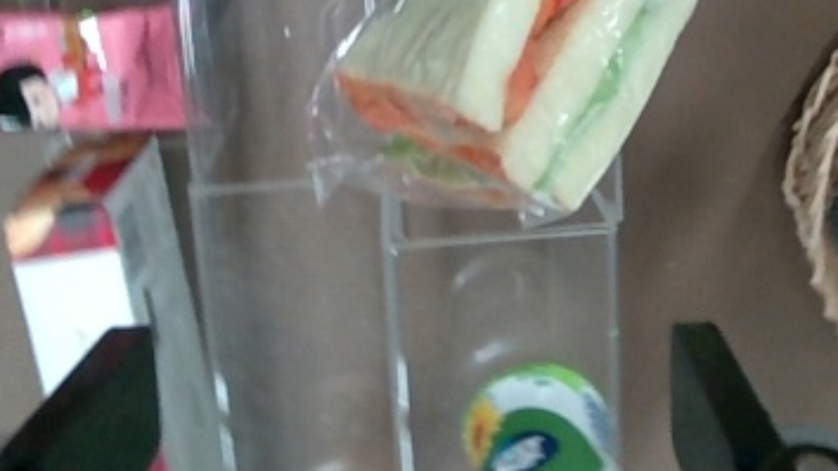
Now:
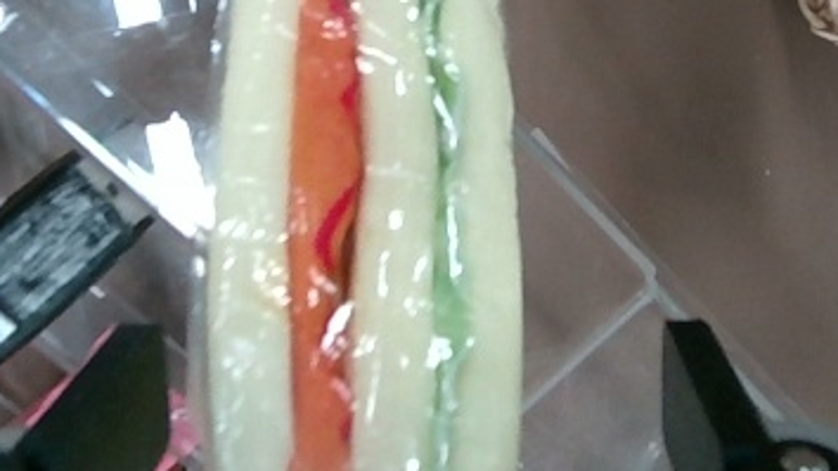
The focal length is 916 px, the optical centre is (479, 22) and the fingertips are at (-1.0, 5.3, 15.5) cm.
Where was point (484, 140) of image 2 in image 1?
[675, 9]
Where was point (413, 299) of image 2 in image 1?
[606, 47]
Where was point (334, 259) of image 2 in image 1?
[559, 9]
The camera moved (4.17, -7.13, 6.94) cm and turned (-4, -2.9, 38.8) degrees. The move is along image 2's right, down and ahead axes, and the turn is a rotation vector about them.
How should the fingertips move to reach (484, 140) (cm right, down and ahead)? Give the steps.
In image 1: (675, 9)
Lens distortion: small
With the camera's turn undone = (675, 9) rotated by (4, 2.9, -38.8) degrees = (649, -189)
Disparity in y = -189 − 140 = -329 px
Pixels from centre = -189 − 22 = -211 px
Depth = (focal length × move down − pixels from centre × move ahead) / disparity = (916 × (-7.13) − (-211) × 6.94) / (-329) = (-6531.08 − (-1464.34)) / (-329) = -5066.74 / (-329) = 15.4 cm
Right of the camera = (x − centre x) × depth / focal length = (484 − 479) × 15.4 / 916 = 0.1 cm
Down from the camera = (y − centre y) × depth / focal length = (140 − 22) × 15.4 / 916 = 2.0 cm
From the fingertips = (right, down, depth) − fingertips = (0.1, 2.0, 15.4) − (-1.0, 5.3, 15.5) = (1.1, -3.3, -0.1) cm
Between the fingers? no
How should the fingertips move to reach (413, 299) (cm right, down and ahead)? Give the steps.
In image 1: (606, 47)
Lens distortion: small
With the camera's turn undone = (606, 47) rotated by (4, 2.9, -38.8) degrees = (617, -114)
Disparity in y = -114 − 299 = -413 px
Pixels from centre = -114 − 22 = -136 px
Depth = (focal length × move down − pixels from centre × move ahead) / disparity = (916 × (-7.13) − (-136) × 6.94) / (-413) = (-6531.08 − (-943.84)) / (-413) = -5587.24 / (-413) = 13.5 cm
Right of the camera = (x − centre x) × depth / focal length = (413 − 479) × 13.5 / 916 = -1.0 cm
Down from the camera = (y − centre y) × depth / focal length = (299 − 22) × 13.5 / 916 = 4.1 cm
From the fingertips = (right, down, depth) − fingertips = (-1.0, 4.1, 13.5) − (-1.0, 5.3, 15.5) = (0.0, -1.2, -2.0) cm
Between the fingers? maybe
